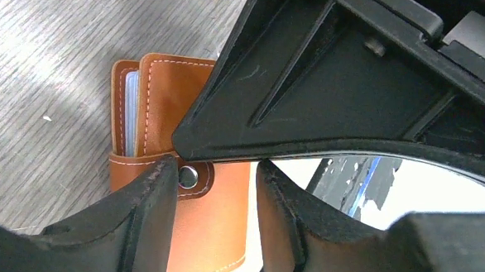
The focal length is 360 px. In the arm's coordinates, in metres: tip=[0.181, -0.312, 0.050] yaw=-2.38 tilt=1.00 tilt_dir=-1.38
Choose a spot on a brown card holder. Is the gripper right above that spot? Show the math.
Brown card holder: at (208, 241)
Spot straight below the gripper: (162, 150)
Error right in the image: about 0.008 m
Error up in the image: about -0.042 m
Image right, in the arm's axes = (cos(yaw), sin(yaw)) = (cos(-2.38), sin(-2.38)) = (-0.724, -0.690)
Image up, in the arm's axes = (-sin(yaw), cos(yaw)) = (0.690, -0.724)
Move = error right * image right + error up * image up = 0.008 * (-0.724, -0.690) + (-0.042) * (0.690, -0.724) = (-0.035, 0.025) m
Target = tip + move = (0.181, -0.312) + (-0.035, 0.025) = (0.146, -0.287) m
Length of the move = sqrt((-0.035)^2 + 0.025^2) = 0.043 m
Lined up (within 0.02 m)? 0.043 >= 0.02, so no
